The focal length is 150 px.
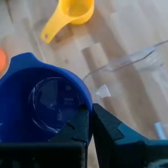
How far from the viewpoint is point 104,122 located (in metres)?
0.077

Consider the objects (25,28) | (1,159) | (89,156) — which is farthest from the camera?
(25,28)

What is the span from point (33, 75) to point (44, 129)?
0.052m

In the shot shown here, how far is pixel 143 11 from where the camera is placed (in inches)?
12.67

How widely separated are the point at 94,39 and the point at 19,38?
180 millimetres

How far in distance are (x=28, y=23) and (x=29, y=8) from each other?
39mm

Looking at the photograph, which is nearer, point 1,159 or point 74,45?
point 1,159

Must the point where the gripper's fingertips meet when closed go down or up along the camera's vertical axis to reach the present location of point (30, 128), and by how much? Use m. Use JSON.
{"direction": "down", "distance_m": 0.021}

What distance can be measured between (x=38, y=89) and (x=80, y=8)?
26.7cm

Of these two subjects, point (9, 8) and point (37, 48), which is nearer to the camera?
point (37, 48)

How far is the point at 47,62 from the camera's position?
0.340 meters

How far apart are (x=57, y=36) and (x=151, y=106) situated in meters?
0.249

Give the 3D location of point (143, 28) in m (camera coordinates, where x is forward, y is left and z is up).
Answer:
(0.317, -0.123, 0.115)

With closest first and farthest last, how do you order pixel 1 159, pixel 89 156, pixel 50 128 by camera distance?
pixel 1 159
pixel 50 128
pixel 89 156

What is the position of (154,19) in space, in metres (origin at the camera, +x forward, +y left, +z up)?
(0.316, -0.144, 0.132)

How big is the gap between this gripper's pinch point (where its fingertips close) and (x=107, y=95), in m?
0.206

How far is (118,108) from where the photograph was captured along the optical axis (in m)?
0.305

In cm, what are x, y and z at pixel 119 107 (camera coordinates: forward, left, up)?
(30.5, -6.9, -4.6)

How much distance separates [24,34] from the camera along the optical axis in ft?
1.173

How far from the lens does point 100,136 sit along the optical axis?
0.078 meters

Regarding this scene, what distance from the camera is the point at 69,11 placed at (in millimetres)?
338

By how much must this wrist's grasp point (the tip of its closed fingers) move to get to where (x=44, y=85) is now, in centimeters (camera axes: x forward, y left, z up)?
(3.0, 4.1, 1.8)

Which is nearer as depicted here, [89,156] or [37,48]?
[89,156]

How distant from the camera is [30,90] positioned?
137 millimetres

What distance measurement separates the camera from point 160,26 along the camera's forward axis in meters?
0.312

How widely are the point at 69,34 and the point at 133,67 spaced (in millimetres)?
157

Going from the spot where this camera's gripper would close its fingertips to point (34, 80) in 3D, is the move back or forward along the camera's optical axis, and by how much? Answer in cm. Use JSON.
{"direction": "forward", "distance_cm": 2.4}
